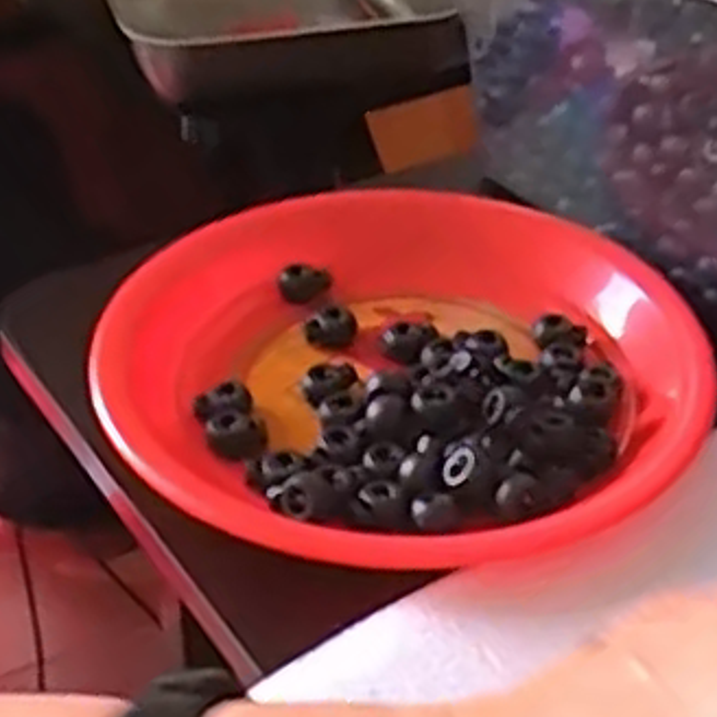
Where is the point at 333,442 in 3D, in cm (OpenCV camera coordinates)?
(-0.9, 3.0, 44.2)

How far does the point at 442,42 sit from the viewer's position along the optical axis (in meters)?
0.70

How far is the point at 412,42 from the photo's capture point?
2.290ft

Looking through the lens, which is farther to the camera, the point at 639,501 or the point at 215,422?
the point at 215,422

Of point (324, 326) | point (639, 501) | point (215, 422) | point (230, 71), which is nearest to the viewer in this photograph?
point (639, 501)

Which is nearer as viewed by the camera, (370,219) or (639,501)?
(639,501)

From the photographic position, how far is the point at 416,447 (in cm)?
43.2

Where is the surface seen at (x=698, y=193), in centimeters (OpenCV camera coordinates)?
(13.7, -6.7, 49.5)

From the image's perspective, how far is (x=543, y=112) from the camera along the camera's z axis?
0.57 m

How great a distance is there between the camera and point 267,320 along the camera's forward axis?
1.727ft

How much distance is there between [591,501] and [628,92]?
189 millimetres

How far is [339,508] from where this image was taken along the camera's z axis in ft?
1.36

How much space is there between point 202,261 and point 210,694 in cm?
27.1

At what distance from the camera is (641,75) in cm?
49.9

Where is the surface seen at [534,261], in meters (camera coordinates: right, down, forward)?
(0.078, -0.043, 0.544)

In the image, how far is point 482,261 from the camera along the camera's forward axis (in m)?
0.54

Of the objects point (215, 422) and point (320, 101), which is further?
point (320, 101)

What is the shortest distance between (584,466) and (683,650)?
16.9cm

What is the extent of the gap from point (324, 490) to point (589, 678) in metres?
0.17

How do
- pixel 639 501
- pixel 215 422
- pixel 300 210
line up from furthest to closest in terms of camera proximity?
pixel 300 210 → pixel 215 422 → pixel 639 501

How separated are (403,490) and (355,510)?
0.02m

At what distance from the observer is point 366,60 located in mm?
697

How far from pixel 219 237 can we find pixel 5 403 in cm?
64.5
